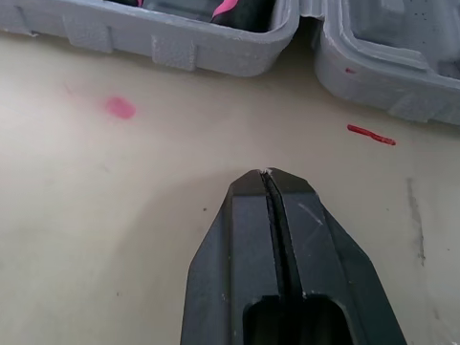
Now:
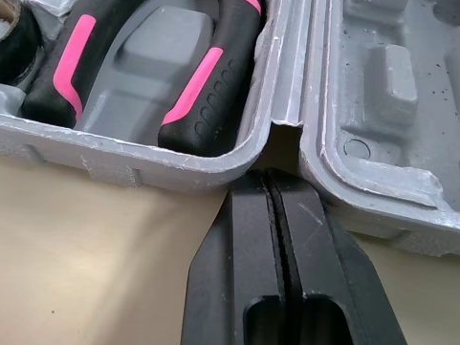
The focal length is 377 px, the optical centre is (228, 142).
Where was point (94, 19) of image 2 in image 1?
out of view
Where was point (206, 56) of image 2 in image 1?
out of view
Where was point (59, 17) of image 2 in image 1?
out of view
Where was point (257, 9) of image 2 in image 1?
out of view
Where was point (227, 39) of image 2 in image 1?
out of view
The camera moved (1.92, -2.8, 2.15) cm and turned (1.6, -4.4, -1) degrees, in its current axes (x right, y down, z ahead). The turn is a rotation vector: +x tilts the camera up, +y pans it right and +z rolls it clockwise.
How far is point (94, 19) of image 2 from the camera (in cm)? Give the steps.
In image 1: out of view, so can't triangulate
Estimated depth ≈ 9.6 cm
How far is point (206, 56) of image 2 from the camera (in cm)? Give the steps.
In image 1: out of view, so can't triangulate
Estimated depth ≈ 9.5 cm
